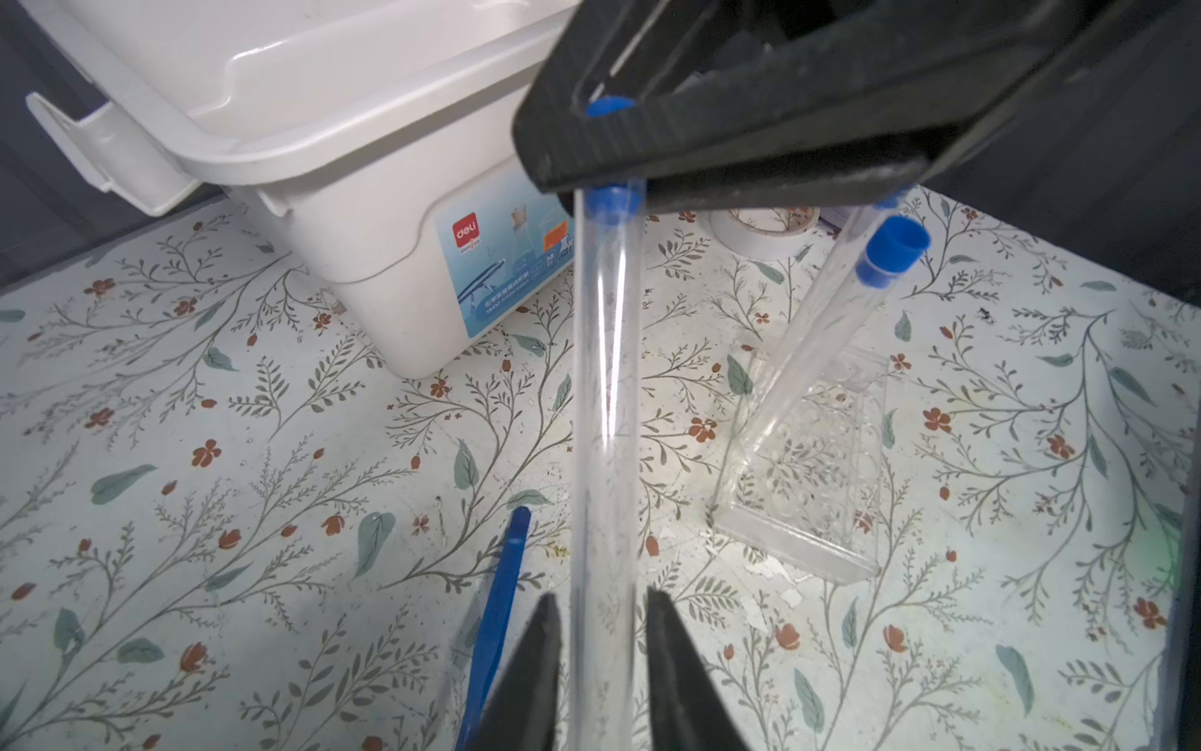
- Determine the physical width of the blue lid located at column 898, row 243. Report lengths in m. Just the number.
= 0.016
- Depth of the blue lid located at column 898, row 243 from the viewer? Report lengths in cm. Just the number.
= 13.6
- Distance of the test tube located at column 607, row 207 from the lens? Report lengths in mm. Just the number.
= 89
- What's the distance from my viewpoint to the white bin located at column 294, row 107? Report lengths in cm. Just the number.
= 30.6
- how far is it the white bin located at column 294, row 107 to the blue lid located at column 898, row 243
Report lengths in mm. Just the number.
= 389
